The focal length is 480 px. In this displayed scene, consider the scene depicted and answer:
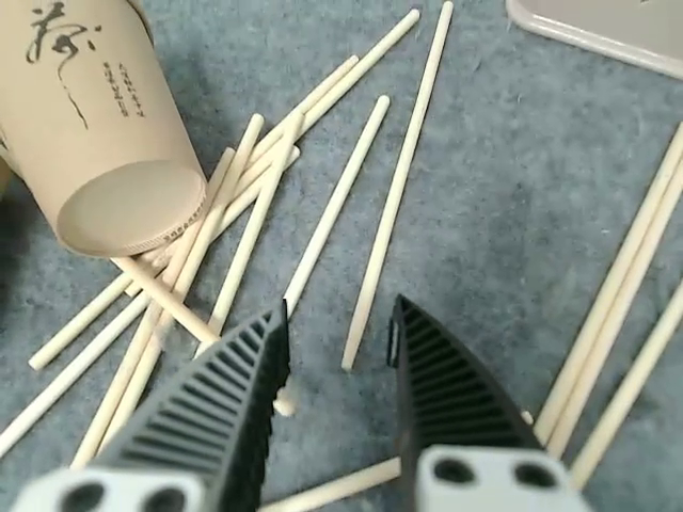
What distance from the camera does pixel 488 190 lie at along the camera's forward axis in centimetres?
20.6

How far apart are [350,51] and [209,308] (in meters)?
0.144

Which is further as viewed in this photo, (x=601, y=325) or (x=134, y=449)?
(x=601, y=325)

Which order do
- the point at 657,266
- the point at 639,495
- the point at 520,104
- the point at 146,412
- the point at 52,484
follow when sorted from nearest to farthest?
1. the point at 52,484
2. the point at 146,412
3. the point at 639,495
4. the point at 657,266
5. the point at 520,104

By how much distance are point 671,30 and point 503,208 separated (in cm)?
13.7

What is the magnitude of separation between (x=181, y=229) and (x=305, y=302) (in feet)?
0.189

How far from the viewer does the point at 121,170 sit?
15.0 centimetres

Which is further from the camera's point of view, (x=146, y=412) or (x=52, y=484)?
(x=146, y=412)

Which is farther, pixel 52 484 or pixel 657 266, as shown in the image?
pixel 657 266

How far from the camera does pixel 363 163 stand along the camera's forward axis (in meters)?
0.214

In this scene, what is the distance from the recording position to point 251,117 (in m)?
0.226

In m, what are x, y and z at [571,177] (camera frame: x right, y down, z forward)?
(0.099, -0.034, 0.207)

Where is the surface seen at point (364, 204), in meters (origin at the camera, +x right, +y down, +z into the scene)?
(0.010, -0.023, 0.206)

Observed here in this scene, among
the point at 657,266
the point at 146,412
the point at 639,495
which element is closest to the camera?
the point at 146,412

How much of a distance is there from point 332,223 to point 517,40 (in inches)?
5.35

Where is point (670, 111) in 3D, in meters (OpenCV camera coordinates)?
(0.150, -0.066, 0.219)

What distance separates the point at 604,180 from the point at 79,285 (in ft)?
0.730

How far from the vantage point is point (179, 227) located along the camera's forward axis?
0.192 metres

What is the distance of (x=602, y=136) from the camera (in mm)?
215

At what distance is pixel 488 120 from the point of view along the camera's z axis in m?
0.221

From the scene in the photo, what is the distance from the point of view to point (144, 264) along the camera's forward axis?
0.634 feet

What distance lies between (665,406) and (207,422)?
162 millimetres

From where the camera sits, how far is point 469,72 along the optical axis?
0.232 metres
